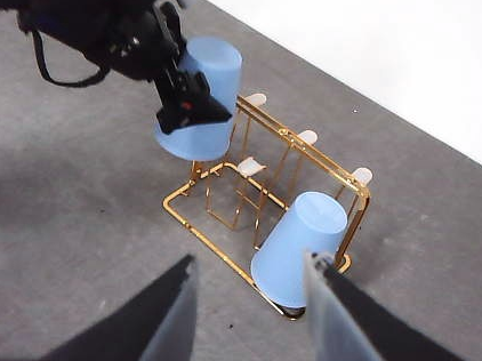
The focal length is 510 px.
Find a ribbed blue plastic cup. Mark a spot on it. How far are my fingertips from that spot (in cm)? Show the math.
Where the fingertips would meet: pixel (259, 266), depth ≈ 13.4 cm
Ribbed blue plastic cup: pixel (313, 225), depth ≈ 49.2 cm
Forward = object depth - fingertip depth = 49.2 - 13.4 = 35.8 cm
Right of the fingertips ≈ 5.1 cm
Down from the fingertips ≈ 3.0 cm
Straight-line distance = √(forward² + right² + down²) = √(35.8² + 5.1² + 3.0²) = 36.3 cm
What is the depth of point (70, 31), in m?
0.379
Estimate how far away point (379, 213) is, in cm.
72.6
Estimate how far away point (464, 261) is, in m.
0.695
